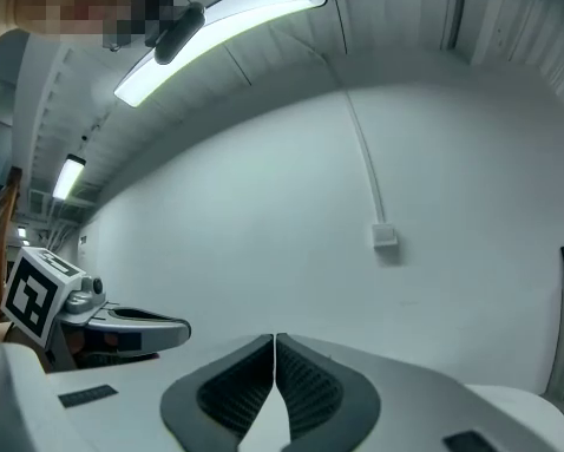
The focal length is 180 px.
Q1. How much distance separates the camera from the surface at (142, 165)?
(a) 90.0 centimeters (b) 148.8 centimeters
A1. b

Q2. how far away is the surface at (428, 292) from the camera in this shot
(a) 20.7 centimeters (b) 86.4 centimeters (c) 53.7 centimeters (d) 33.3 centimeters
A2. c

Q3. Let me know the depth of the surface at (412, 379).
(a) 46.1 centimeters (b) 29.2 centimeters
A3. a

